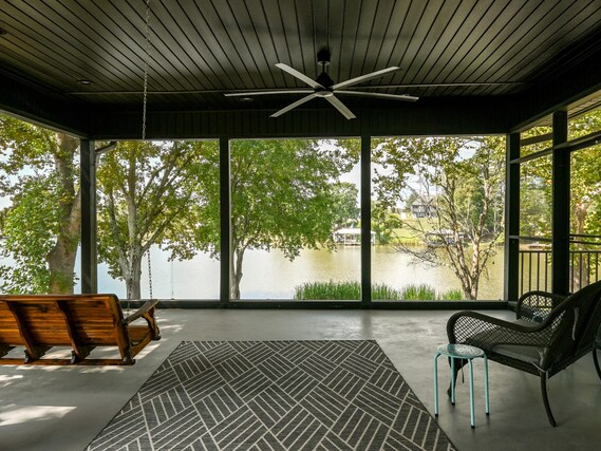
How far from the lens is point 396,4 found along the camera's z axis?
10.8 feet

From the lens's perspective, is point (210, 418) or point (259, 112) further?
point (259, 112)

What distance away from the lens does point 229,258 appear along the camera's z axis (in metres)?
6.62

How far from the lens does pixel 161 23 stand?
142 inches

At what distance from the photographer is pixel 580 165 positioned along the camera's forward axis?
5306 millimetres

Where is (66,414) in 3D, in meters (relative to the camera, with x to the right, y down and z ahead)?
(-1.72, 1.39, 2.88)

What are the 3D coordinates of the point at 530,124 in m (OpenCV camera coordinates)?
(3.35, -1.48, 5.63)

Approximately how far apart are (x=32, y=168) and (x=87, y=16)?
13.9 feet

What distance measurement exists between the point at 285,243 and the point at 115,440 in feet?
14.5

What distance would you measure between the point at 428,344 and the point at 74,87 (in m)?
5.67

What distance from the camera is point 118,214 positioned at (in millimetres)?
7349

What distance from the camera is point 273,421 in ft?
9.03

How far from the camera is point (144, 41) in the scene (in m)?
3.98

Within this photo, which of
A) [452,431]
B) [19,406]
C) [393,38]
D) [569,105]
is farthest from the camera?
[569,105]

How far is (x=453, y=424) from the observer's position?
266 centimetres

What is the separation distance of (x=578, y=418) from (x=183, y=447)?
8.84 ft

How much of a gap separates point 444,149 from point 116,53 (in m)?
5.00

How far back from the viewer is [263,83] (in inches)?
206

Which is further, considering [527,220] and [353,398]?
[527,220]

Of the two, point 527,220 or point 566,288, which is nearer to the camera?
point 566,288

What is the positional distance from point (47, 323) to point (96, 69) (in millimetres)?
3298

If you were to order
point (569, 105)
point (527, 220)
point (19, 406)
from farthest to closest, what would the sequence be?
point (527, 220), point (569, 105), point (19, 406)

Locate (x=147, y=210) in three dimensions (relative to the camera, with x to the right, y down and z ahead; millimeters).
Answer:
(-2891, -278, 7408)
